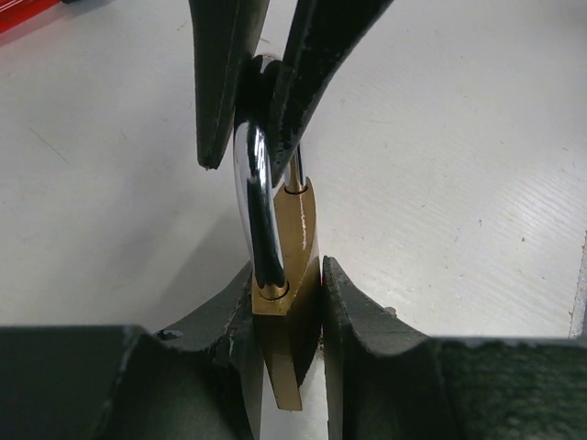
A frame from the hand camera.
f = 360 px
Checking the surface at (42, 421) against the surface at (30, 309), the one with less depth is the surface at (42, 421).
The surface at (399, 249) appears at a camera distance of 7.3in.
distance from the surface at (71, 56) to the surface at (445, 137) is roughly 8.2in
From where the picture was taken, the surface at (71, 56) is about 6.9in away.
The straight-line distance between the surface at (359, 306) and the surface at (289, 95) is 2.1in.
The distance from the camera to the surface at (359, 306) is 3.6in.
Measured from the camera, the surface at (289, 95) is 3.0in away.
